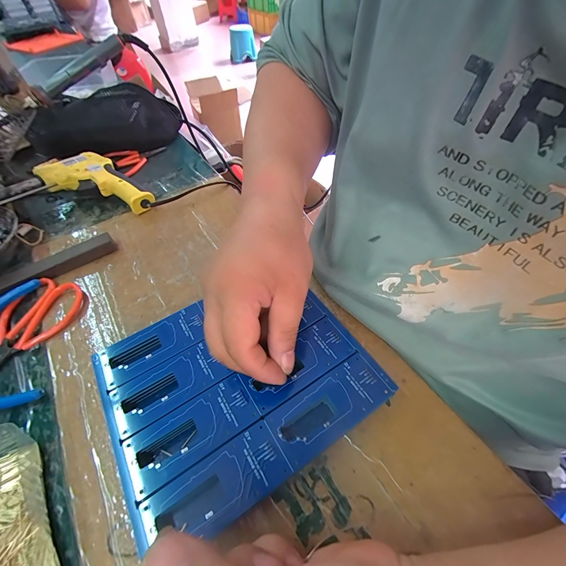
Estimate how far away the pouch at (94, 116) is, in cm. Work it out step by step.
Edge pixels: (27, 131), (182, 120)
Physical size ≈ 26.4 cm
Apparent size = √((182 − 27)² + (131 − 120)²) = 155 px
Focal length ≈ 290 px
Distance = focal length × physical size ÷ apparent size = 290 × 26.4 ÷ 155 = 49.4 cm
